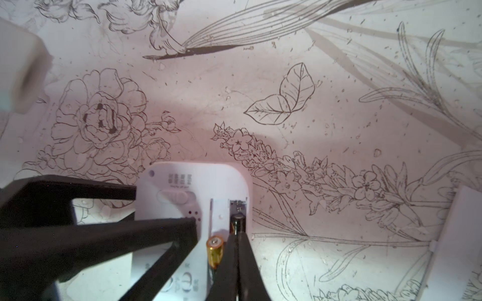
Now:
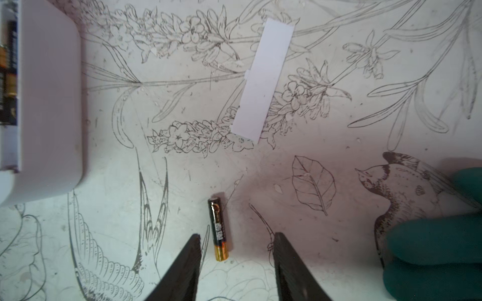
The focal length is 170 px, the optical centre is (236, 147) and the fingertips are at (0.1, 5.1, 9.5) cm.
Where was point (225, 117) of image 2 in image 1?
[405, 290]
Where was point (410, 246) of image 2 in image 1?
out of view
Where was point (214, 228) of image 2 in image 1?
out of view
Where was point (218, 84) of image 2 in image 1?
[396, 251]
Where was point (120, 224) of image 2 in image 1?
out of view
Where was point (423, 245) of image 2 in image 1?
out of view
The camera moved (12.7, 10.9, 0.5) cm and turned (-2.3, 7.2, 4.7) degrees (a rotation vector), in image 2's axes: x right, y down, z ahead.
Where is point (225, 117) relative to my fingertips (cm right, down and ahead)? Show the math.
In image 1: (405, 290)
Lens distortion: small
Without the rotation = (405, 290) rotated by (2.3, -7.2, -4.7) degrees = (372, 253)
Disparity in x = 372 − 225 = 147 px
Pixels from centre = 372 − 236 = 136 px
Depth = (focal length × move right − pixels from centre × move ahead) ÷ disparity = (170 × 12.7 − 136 × 0.5) ÷ 147 = (2159 − 68) ÷ 147 = 2091 ÷ 147 = 14.2 cm
Right of the camera = (x − centre x) × depth ÷ focal length = (225 − 236) × 14.2 ÷ 170 = -0.9 cm
Down from the camera = (y − centre y) × depth ÷ focal length = (117 − 147) × 14.2 ÷ 170 = -2.5 cm
From the fingertips = (right, down, depth) − fingertips = (-0.9, -2.5, 14.2) − (0.1, 5.1, 9.5) = (-1.0, -7.6, 4.7) cm
If I closed now, would that point be between the fingertips? no
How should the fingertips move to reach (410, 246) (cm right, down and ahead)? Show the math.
In image 1: out of view, so can't triangulate
Depth ≈ 12.0 cm
Right of the camera ≈ 12.3 cm
Down from the camera ≈ 6.5 cm
From the fingertips = (right, down, depth) − fingertips = (12.3, 6.5, 12.0) − (0.1, 5.1, 9.5) = (12.2, 1.4, 2.5) cm
If I closed now, would that point be between the fingertips? no
